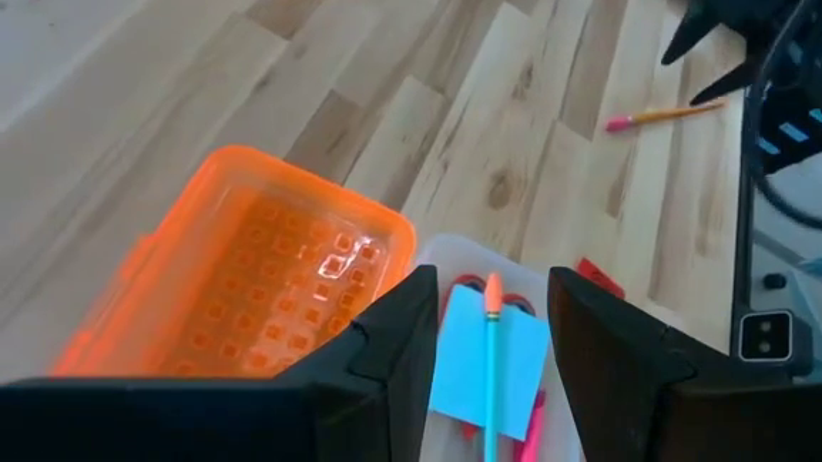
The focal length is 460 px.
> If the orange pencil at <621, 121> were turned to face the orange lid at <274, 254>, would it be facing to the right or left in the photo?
left
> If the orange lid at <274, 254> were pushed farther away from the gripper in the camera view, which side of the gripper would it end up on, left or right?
left
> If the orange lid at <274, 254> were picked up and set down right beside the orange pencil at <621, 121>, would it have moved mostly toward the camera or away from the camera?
away from the camera
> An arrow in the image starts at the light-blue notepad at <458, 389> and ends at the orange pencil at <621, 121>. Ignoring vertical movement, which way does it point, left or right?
right
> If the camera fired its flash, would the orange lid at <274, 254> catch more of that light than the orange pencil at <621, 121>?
yes
